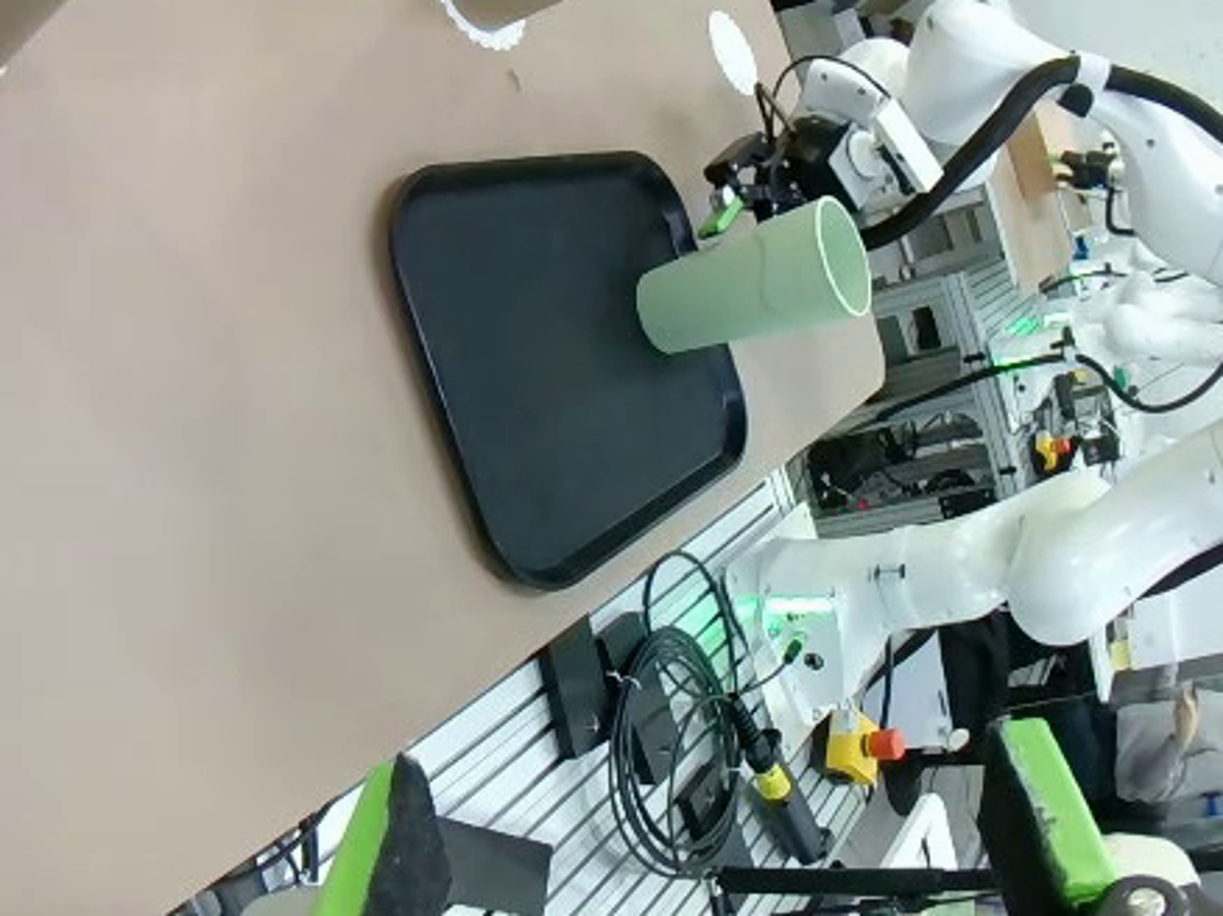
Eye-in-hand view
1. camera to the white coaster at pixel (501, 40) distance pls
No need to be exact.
Depth: 0.67 m.
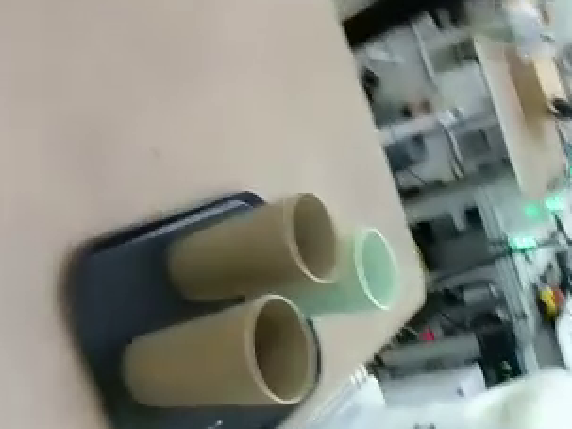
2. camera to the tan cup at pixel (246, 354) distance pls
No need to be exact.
Depth: 0.50 m.
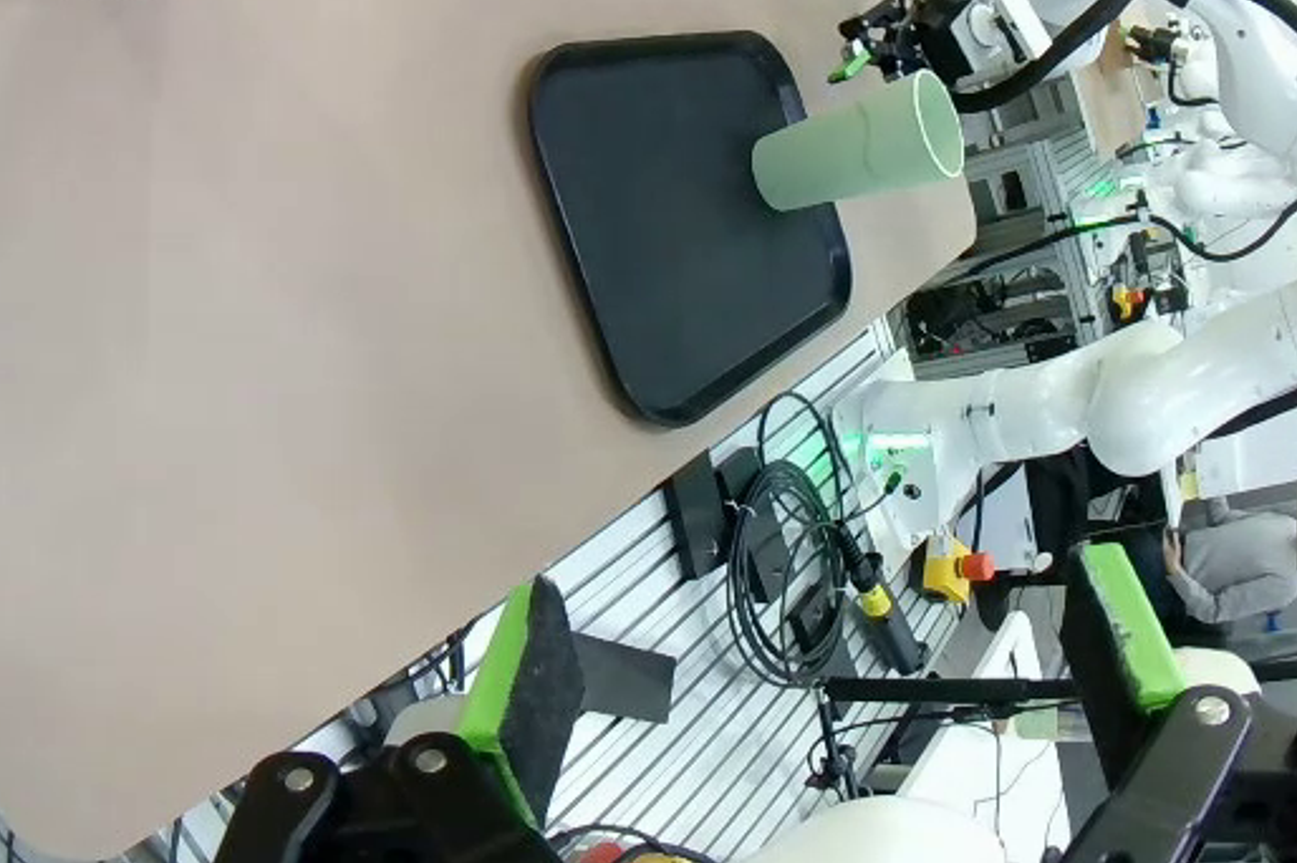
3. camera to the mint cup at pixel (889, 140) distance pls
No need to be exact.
Depth: 0.68 m.
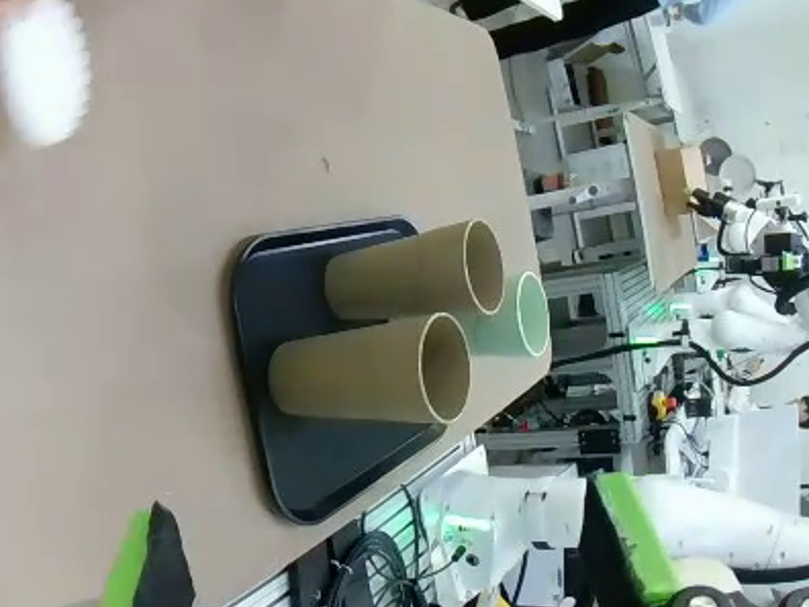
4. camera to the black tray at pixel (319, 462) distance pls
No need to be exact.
Depth: 0.68 m.
